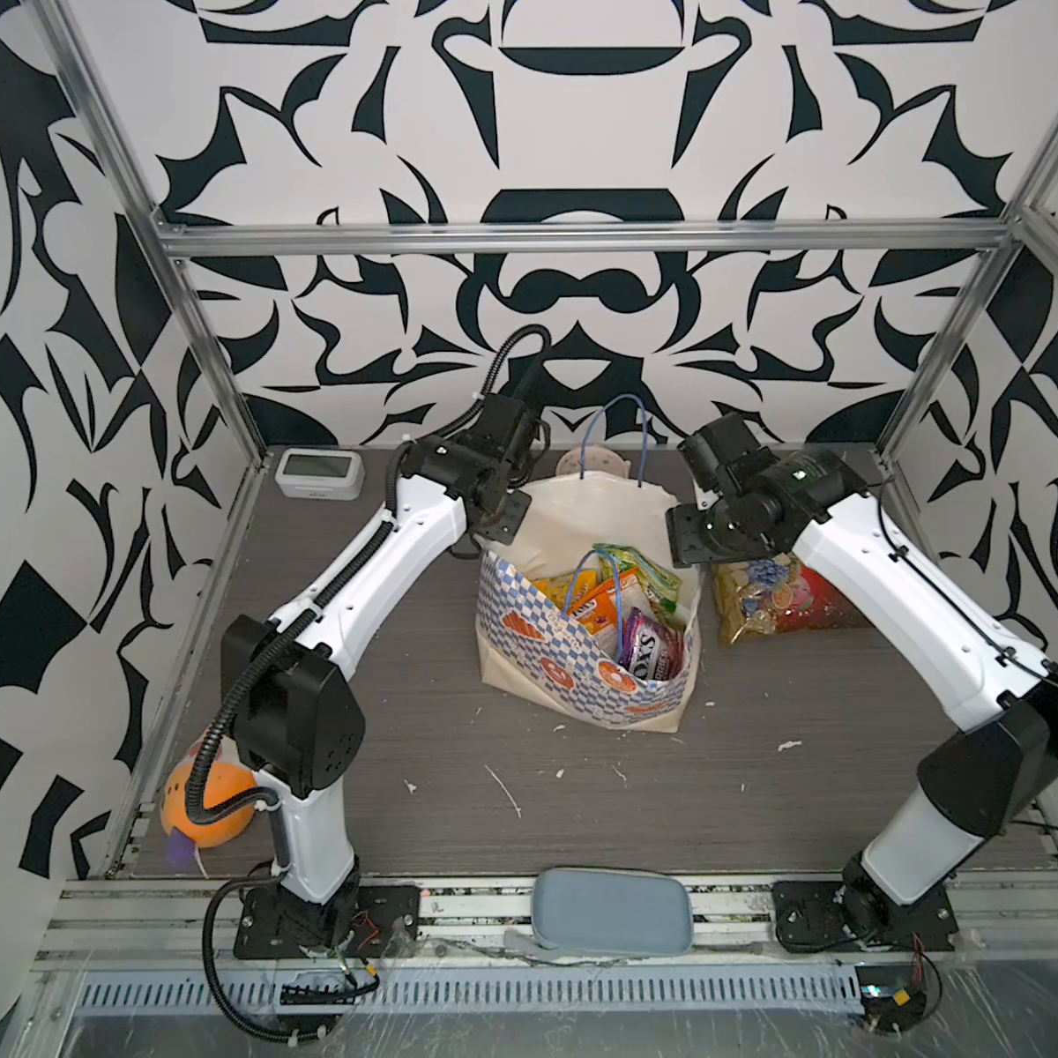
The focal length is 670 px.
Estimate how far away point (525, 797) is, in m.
0.84
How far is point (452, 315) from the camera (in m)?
1.07
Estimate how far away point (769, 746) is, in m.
0.88
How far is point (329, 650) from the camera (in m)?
0.48
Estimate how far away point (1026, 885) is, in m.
0.79
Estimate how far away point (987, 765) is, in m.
0.45
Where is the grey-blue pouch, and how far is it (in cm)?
(577, 912), 73.3 cm
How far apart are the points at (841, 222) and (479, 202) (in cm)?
51.8
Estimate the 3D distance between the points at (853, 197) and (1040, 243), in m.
0.24
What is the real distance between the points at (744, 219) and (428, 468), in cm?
65.0
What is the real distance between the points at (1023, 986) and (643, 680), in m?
0.53
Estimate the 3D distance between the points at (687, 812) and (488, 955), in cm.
28.4
